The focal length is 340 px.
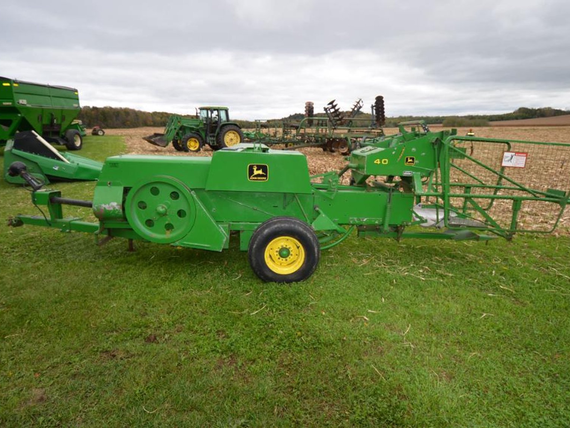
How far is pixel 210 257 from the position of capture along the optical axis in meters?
4.86

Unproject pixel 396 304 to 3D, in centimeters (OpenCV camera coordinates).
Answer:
(121, 98, 370)

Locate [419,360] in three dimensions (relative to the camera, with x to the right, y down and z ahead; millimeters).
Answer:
(1136, 1236, 2870)

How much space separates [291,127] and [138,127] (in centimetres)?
3157

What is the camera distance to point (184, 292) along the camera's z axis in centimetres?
387

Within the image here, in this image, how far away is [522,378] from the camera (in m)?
2.70

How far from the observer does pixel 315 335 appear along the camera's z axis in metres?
3.15

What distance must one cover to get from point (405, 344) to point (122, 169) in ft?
11.7

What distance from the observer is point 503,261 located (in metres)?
4.88

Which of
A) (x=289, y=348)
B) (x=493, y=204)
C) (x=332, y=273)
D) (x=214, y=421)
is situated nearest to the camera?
(x=214, y=421)

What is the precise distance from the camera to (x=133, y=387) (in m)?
2.57

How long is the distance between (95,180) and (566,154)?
18.7m

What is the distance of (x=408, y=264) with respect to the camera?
4.73 meters

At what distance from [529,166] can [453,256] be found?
1593mm

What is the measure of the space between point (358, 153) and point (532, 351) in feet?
9.69

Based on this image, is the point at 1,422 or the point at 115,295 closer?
the point at 1,422

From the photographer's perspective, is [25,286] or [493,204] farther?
[493,204]

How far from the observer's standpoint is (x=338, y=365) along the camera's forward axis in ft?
9.16

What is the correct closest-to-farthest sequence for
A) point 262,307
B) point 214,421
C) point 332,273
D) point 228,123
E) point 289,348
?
point 214,421 < point 289,348 < point 262,307 < point 332,273 < point 228,123

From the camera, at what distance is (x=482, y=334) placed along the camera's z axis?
10.5 ft

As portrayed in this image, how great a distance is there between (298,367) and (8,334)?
2.62 metres

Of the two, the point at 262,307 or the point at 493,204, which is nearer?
the point at 262,307

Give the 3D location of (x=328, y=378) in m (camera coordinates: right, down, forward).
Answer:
(0.34, 1.27, 2.66)
